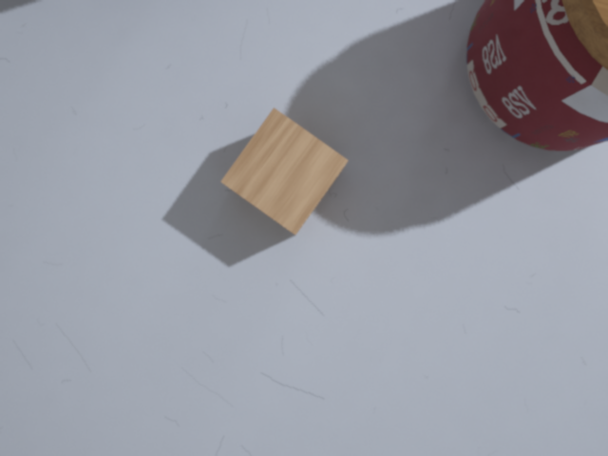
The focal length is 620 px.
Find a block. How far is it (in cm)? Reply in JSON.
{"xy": [284, 171], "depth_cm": 26.1}
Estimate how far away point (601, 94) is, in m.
0.207
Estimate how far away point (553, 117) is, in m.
0.247
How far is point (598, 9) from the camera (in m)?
0.186
